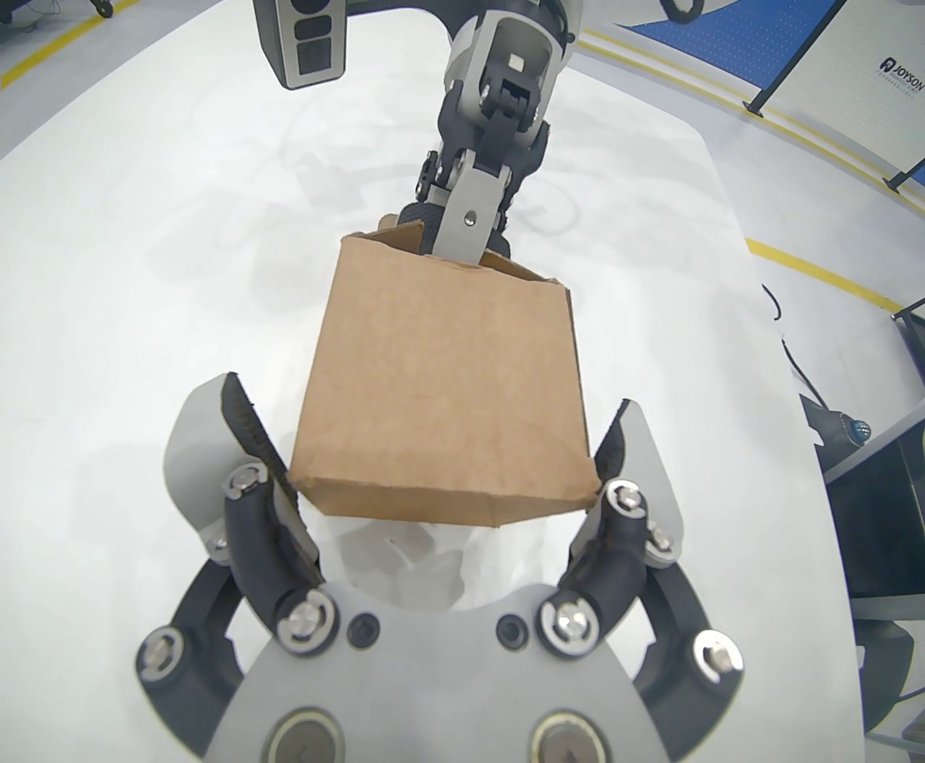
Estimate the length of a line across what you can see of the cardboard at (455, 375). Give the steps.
True size ~ 8.0 cm
Edge pixels: (313, 364), (580, 385)
Size in pixels = sqrt((580 - 313)**2 + (385 - 364)**2) = 268 px
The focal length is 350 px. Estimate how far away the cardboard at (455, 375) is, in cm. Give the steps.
Distance from the camera = focal length * true size / size in pixels = 350 * 8.0 / 268 = 10.4 cm
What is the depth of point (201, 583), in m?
0.07
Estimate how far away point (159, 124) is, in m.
0.23
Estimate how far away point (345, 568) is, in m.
0.14
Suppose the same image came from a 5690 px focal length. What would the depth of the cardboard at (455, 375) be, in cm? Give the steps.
Distance from the camera = focal length * true size / size in pixels = 5690 * 8.0 / 268 = 169.9 cm
